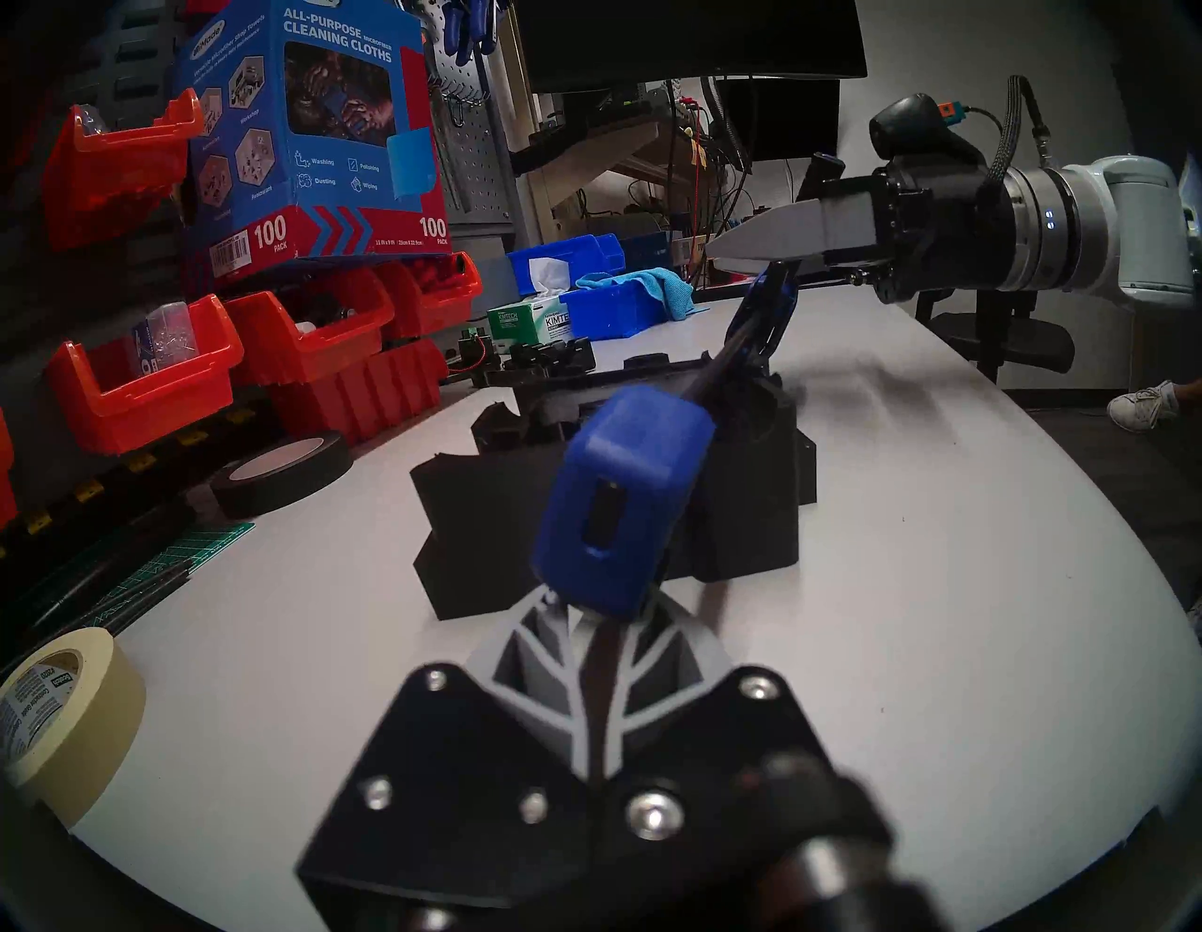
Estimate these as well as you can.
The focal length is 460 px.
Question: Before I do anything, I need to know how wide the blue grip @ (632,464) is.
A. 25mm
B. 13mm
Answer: A

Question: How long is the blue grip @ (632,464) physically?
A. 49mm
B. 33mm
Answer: A

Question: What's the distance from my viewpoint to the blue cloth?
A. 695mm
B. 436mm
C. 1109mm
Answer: A

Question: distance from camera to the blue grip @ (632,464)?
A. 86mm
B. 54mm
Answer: A

